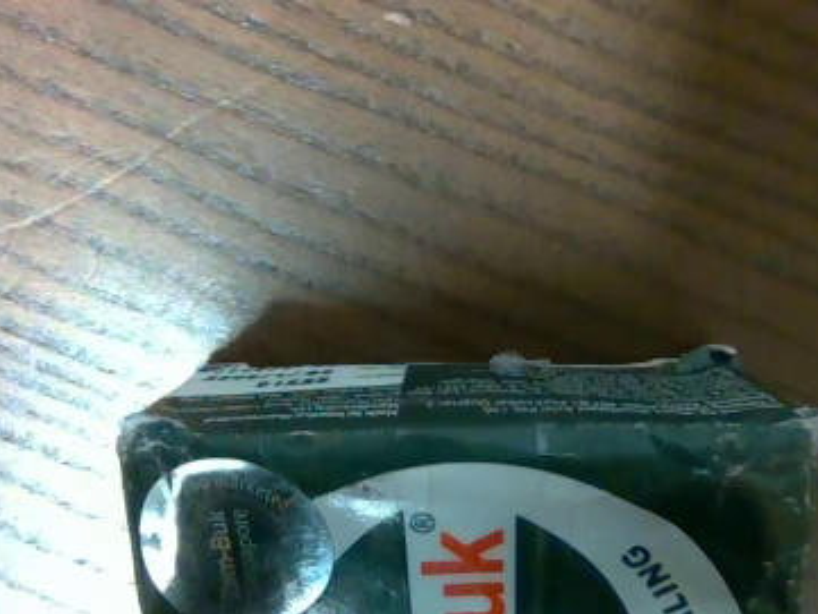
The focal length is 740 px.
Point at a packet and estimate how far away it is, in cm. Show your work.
Pixel: (470, 553)
Edge pixels: (142, 601), (801, 577)
Size in the image = sqrt((801 - 142)^2 + (601 - 577)^2) = 659 px
Physical size: about 6.1 cm
Depth = focal length * physical size / size in the image = 740 * 6.1 / 659 = 6.8 cm
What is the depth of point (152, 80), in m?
0.077
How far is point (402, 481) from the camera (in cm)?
6.4
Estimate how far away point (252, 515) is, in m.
0.065
